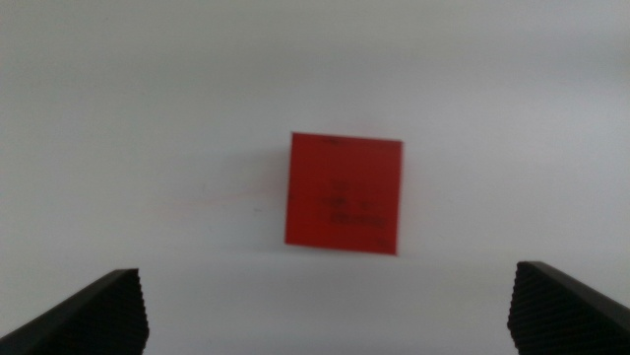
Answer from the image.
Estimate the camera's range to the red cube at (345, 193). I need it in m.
about 0.196 m

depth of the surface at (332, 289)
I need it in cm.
about 24.9 cm

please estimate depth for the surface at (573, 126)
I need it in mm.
about 238 mm

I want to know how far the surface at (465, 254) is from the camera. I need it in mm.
about 242 mm

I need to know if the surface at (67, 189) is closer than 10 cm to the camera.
no

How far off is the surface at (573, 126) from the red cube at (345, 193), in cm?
about 13.6 cm

